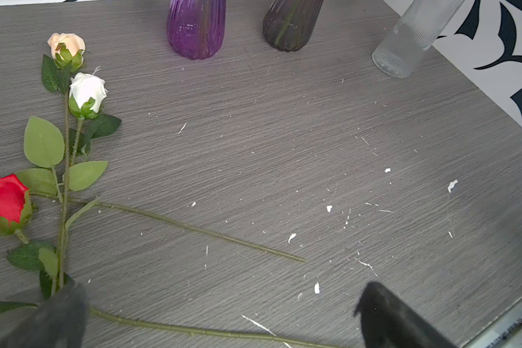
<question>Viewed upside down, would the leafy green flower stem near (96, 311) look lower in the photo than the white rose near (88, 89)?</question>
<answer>No</answer>
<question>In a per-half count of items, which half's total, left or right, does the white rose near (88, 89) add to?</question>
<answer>Left</answer>
